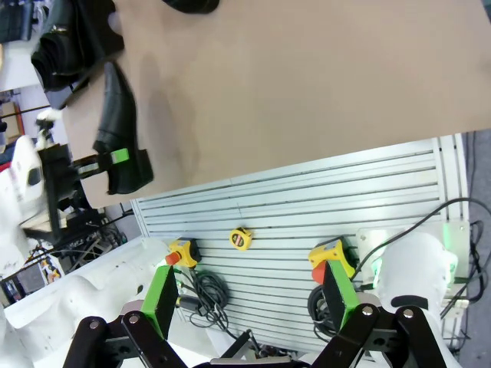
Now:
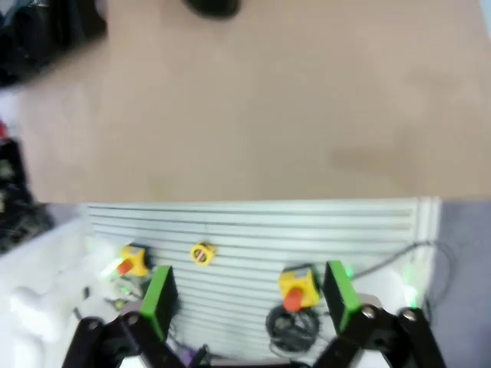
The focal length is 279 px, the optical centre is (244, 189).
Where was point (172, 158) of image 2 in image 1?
[190, 143]
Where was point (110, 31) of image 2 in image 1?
[125, 42]
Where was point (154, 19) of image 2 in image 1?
[156, 28]
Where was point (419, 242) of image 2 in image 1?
[450, 200]
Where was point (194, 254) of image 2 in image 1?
[232, 239]
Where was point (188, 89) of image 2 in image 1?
[191, 79]
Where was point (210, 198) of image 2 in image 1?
[225, 173]
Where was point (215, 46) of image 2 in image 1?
[205, 37]
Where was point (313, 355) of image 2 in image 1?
hidden
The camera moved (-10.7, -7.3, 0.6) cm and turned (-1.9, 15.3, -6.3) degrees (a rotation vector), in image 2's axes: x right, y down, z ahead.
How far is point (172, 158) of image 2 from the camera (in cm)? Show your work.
Same point in image 1: (190, 143)
Lens distortion: small
With the camera's turn undone = (190, 143) rotated by (1.9, -15.3, 6.3) degrees = (113, 118)
Parallax in x = 113 - 172 = -59 px
Pixels from centre = 113 - 244 = -131 px
Depth = (focal length * move right - pixels from centre * move ahead) / parallax = (279 * (-10.7) - (-131) * 0.6) / (-59) = (-2985.3 - (-78.6)) / (-59) = -2906.7 / (-59) = 49.3 cm
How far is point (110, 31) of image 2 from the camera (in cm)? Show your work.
Same point in image 1: (125, 42)
Lens distortion: too large to triangulate
Depth by eye: about 45.8 cm
